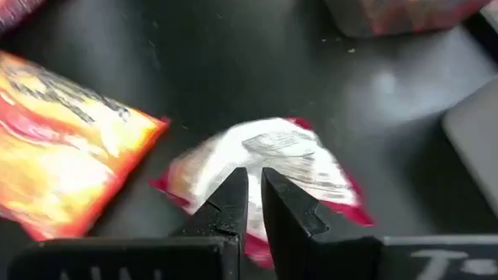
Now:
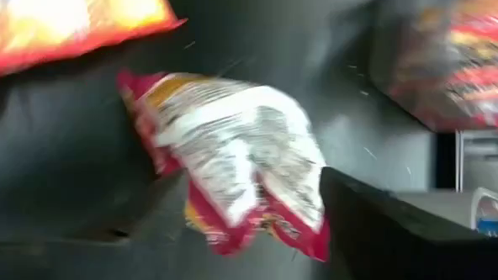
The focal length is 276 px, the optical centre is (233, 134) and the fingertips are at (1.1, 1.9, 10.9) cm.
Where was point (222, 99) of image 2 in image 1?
[210, 158]
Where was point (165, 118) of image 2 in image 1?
[188, 195]
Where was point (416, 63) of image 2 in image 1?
out of view
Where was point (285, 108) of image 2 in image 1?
[266, 131]
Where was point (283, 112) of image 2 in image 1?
[263, 133]
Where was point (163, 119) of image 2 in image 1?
[188, 196]
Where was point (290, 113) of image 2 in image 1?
[272, 128]
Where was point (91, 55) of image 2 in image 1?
[129, 180]
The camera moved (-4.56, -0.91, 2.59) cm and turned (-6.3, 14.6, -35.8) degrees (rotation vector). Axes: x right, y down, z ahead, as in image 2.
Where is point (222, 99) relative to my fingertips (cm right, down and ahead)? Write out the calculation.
Match in image 1: (210, 158)
Lens distortion: small
Without the rotation = (210, 158) rotated by (6.3, -14.6, 35.8) degrees = (140, 89)
Parallax in x = 140 - 222 = -82 px
Pixels from centre = 140 - 233 = -93 px
Depth = (focal length × move right - pixels from centre × move ahead) / parallax = (276 × (-4.56) - (-93) × 2.59) / (-82) = (-1258.56 - (-240.87)) / (-82) = -1017.69 / (-82) = 12.4 cm
Right of the camera = (x - centre x) × depth / focal length = (222 - 233) × 12.4 / 276 = -0.5 cm
Down from the camera = (y - centre y) × depth / focal length = (99 - 134) × 12.4 / 276 = -1.6 cm
Offset = (right, down, depth) - fingertips = (-0.5, -1.6, 12.4) - (1.1, 1.9, 10.9) = (-1.6, -3.5, 1.5) cm
Between the fingers? no
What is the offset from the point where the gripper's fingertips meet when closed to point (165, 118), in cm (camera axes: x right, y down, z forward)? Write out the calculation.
Match in image 1: (188, 195)
Lens distortion: small
Without the rotation = (188, 195) rotated by (6.3, -14.6, 35.8) degrees = (96, 107)
Parallax in x = 96 - 165 = -69 px
Pixels from centre = 96 - 233 = -137 px
Depth = (focal length × move right - pixels from centre × move ahead) / parallax = (276 × (-4.56) - (-137) × 2.59) / (-69) = (-1258.56 - (-354.83)) / (-69) = -903.73 / (-69) = 13.1 cm
Right of the camera = (x - centre x) × depth / focal length = (165 - 233) × 13.1 / 276 = -3.2 cm
Down from the camera = (y - centre y) × depth / focal length = (118 - 134) × 13.1 / 276 = -0.8 cm
Offset = (right, down, depth) - fingertips = (-3.2, -0.8, 13.1) - (1.1, 1.9, 10.9) = (-4.3, -2.7, 2.2) cm
Between the fingers? no
